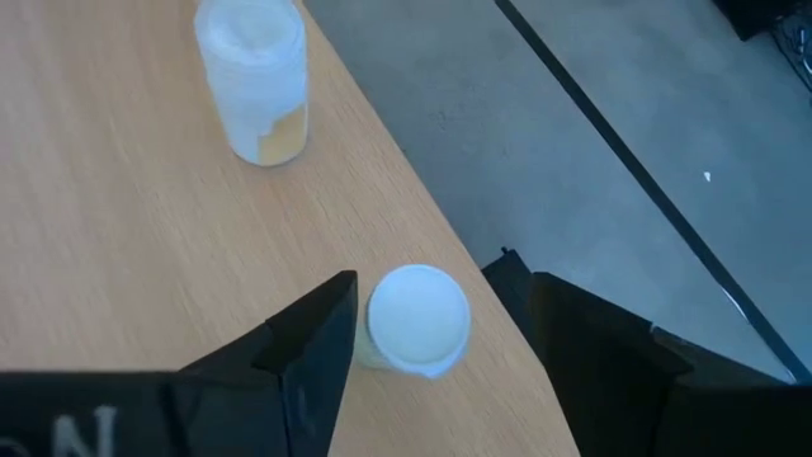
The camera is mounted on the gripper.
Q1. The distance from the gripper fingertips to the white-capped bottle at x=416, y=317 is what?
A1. Approximately 1.3 centimeters.

